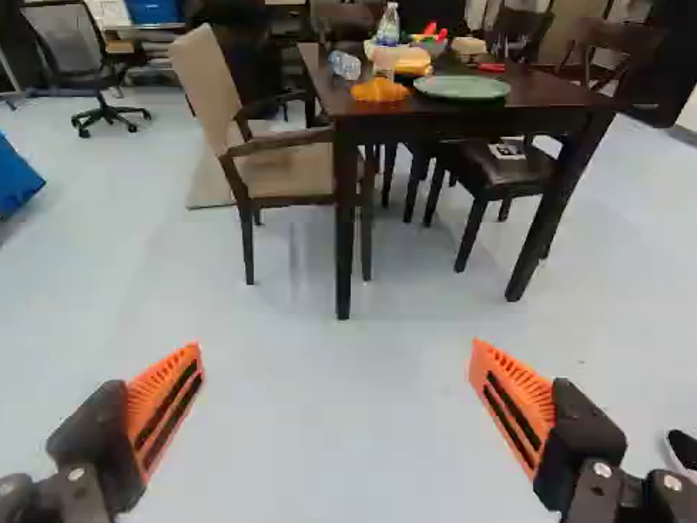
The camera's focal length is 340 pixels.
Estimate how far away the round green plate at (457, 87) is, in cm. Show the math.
Physical size: about 25.0 cm
Opposite edges: (415, 87), (509, 87)
Size in the image = 509 - 415 = 94 px
Depth = focal length * physical size / size in the image = 340 * 25.0 / 94 = 90.4 cm
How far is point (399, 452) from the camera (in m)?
0.916
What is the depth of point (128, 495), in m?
0.118
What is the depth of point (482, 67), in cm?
114.7
